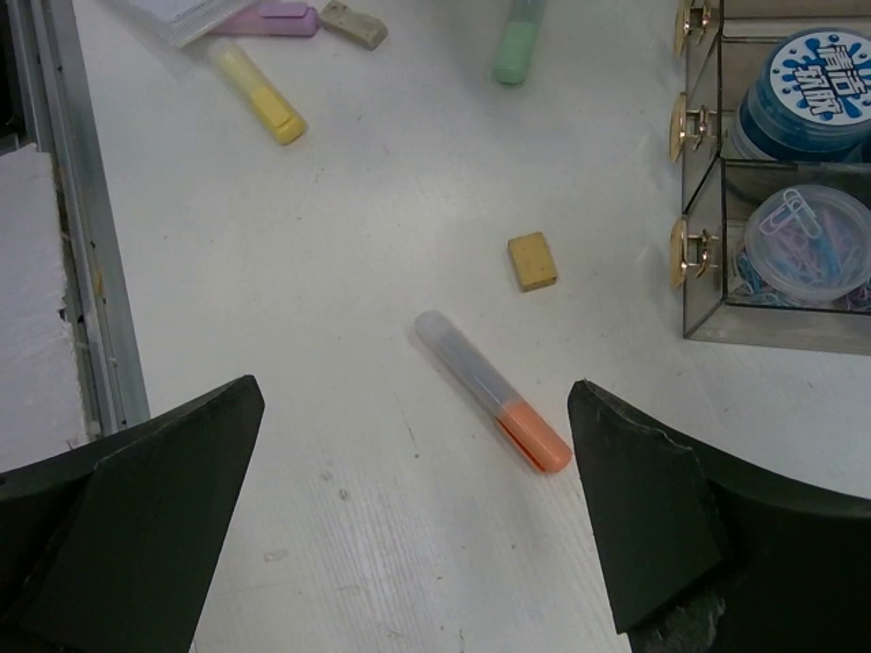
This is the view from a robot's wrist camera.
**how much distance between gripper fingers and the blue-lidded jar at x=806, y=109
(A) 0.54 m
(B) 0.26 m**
(B)

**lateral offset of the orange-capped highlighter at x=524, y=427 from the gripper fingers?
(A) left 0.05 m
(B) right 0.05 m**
(B)

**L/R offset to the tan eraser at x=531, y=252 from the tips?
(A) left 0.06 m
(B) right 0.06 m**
(B)

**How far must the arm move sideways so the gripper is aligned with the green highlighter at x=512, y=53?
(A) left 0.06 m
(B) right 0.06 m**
(B)

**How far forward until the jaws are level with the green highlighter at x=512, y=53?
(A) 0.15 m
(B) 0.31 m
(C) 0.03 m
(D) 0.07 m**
(B)

